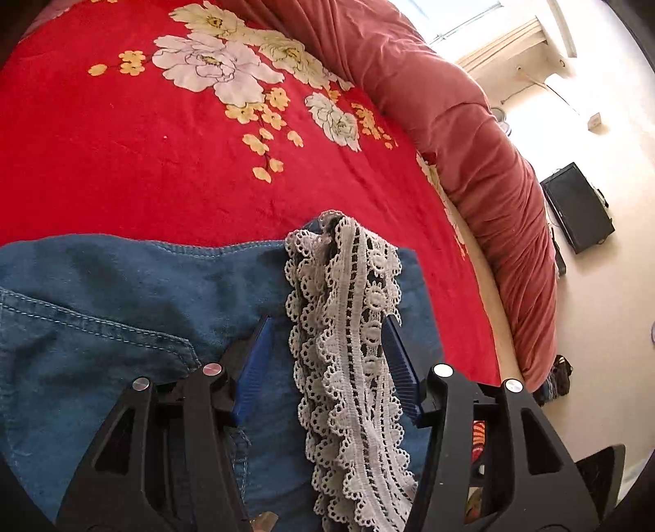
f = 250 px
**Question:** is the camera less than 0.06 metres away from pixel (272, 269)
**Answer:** nope

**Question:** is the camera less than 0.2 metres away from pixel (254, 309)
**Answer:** yep

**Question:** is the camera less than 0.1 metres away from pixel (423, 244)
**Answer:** nope

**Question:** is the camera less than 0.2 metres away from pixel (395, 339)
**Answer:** yep

